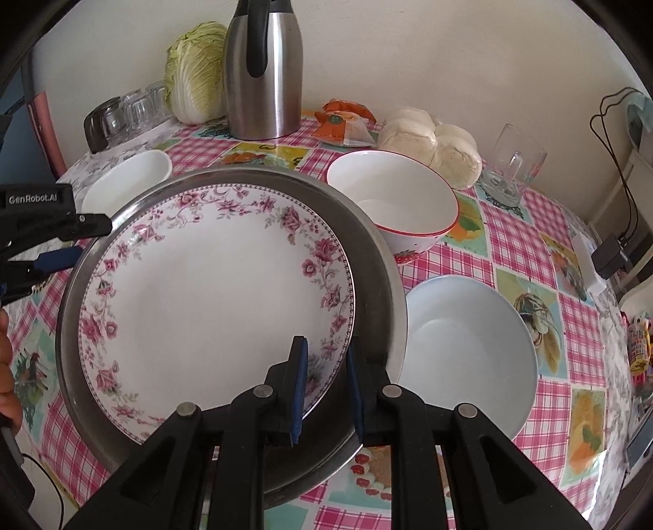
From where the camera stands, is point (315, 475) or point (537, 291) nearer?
point (315, 475)

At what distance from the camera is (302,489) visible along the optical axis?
0.075 m

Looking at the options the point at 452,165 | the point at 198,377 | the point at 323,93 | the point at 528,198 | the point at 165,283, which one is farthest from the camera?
the point at 323,93

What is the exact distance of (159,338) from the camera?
0.439 ft

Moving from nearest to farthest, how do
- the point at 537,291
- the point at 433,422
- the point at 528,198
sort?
1. the point at 433,422
2. the point at 537,291
3. the point at 528,198

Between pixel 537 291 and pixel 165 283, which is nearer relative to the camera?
pixel 165 283

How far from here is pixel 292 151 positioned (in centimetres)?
31.6

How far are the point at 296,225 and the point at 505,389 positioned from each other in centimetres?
18.1

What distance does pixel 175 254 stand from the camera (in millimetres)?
163

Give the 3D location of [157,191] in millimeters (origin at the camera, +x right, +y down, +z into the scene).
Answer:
(-139, -74, 164)

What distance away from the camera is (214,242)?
0.562 ft

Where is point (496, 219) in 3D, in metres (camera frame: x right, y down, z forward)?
(0.232, -0.083, 0.276)

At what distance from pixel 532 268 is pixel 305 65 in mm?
533

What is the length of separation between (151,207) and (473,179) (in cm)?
36.5

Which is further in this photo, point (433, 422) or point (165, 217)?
point (165, 217)

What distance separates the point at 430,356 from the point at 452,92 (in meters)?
0.490

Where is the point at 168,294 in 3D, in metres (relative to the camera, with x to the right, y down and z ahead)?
(-0.110, 0.010, 0.150)

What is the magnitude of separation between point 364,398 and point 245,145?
0.375 metres

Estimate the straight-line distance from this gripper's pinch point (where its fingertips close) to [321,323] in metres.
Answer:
0.016

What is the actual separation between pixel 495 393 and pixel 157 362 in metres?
0.220

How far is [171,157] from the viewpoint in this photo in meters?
0.299

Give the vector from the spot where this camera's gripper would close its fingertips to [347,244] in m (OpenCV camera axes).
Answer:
(0.012, -0.058, 0.019)

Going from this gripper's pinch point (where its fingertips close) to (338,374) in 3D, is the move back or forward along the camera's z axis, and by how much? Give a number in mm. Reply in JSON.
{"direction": "back", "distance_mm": 20}

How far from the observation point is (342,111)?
322 millimetres

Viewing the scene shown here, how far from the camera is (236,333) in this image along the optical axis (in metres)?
0.145

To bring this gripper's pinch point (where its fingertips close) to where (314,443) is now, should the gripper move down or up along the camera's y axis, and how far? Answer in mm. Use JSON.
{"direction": "down", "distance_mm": 33}

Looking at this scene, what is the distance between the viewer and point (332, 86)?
396mm
